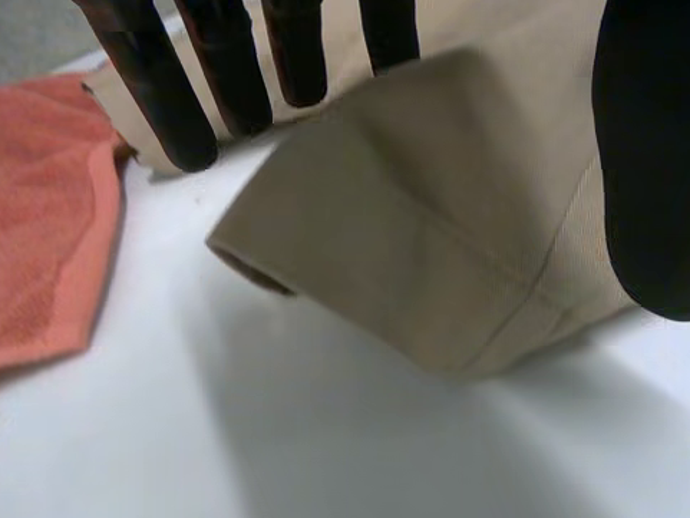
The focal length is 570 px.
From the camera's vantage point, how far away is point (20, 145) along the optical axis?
38.4cm

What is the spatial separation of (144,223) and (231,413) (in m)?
0.135

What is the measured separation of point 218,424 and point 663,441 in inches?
4.71

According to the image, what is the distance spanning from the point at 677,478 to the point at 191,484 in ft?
0.403

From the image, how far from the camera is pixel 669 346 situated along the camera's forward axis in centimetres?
13.7

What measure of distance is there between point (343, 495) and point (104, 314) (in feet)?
0.424

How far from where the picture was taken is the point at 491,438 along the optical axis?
0.140 meters

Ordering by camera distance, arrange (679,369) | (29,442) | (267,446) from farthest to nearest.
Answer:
(29,442) → (267,446) → (679,369)

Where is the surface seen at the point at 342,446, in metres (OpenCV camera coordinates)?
(-0.001, 0.050, 0.152)

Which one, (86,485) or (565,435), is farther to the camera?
(86,485)

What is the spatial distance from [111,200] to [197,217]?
5.7 cm

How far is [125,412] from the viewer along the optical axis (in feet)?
0.610

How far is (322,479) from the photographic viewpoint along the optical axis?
0.487ft

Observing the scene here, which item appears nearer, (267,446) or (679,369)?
(679,369)

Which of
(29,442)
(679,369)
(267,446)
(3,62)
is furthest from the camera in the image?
(3,62)

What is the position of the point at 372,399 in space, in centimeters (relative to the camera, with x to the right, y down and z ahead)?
(0.8, 3.9, 15.9)

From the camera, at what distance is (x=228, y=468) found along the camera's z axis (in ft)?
0.521

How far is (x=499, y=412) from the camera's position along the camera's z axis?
5.63 inches

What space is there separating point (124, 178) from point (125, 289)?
111mm

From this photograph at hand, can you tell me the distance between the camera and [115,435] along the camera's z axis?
0.590 feet

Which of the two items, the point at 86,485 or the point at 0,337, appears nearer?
the point at 86,485

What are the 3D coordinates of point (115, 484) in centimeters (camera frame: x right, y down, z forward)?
(-6.5, 6.4, 16.7)

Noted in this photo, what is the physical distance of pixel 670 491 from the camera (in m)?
0.119
